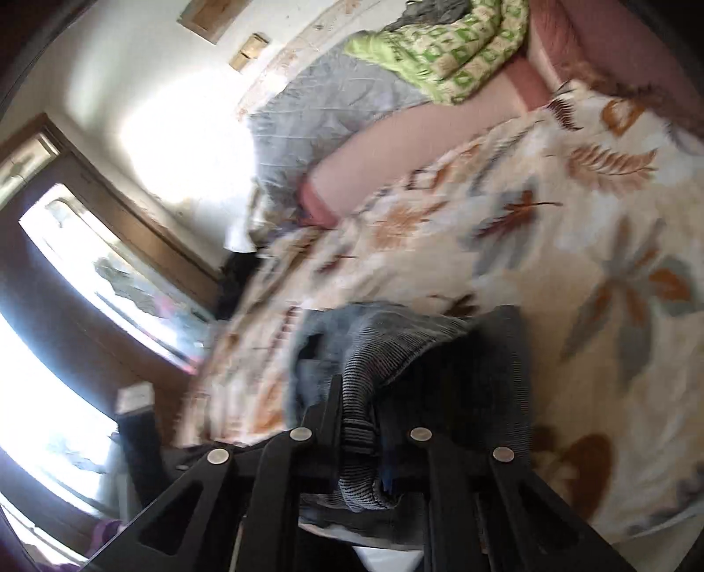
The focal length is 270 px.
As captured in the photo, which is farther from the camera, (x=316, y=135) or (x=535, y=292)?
(x=316, y=135)

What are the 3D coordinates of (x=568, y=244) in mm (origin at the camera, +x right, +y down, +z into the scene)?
(210, -64, 200)

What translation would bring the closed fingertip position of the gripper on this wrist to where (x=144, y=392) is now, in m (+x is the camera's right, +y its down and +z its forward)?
(-0.152, 0.023, 0.012)

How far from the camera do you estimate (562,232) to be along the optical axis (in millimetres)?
211

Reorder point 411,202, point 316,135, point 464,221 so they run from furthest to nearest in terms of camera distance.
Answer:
point 316,135 → point 411,202 → point 464,221

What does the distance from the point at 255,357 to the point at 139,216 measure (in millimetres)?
1334

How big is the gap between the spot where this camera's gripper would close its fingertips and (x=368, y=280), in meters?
0.32

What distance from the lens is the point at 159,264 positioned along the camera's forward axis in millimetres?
1184

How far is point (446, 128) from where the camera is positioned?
1.697 feet

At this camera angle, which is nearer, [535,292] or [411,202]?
[535,292]

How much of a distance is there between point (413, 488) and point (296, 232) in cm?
87.6

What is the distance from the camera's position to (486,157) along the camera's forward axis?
403mm

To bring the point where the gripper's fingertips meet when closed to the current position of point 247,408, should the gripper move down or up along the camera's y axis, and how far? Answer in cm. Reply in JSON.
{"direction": "down", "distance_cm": 14.9}

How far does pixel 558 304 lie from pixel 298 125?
30.10 inches

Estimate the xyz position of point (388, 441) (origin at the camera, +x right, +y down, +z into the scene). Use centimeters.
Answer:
(1.0, 4.2, 7.7)

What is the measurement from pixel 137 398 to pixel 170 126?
139.8 cm

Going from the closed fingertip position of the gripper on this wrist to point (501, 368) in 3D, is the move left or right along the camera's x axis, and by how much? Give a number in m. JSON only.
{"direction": "right", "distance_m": 0.107}

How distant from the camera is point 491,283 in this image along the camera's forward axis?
0.26 metres

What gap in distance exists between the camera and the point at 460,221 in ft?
1.16

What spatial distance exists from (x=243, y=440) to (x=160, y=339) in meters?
1.06

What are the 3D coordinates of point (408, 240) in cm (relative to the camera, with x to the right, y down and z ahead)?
(8.4, -11.2, 42.0)

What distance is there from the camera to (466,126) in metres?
0.50

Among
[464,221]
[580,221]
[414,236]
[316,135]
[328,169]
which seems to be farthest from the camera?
[328,169]

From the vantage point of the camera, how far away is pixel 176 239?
127.7 cm

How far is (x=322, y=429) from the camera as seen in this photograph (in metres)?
0.08

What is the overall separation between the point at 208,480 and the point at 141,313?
1433 mm

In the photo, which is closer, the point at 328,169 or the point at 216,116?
the point at 328,169
